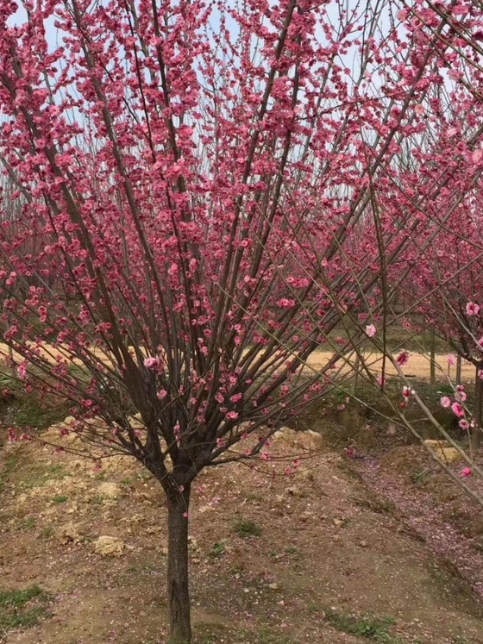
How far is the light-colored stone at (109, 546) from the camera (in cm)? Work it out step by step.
Edge pixels: (93, 546), (125, 546)
True span ~ 30.4 cm
Apparent span = 125 - 93 = 32 px
Focal length ~ 620 px
Depth = focal length * true span / apparent span = 620 * 30.4 / 32 = 589.0 cm
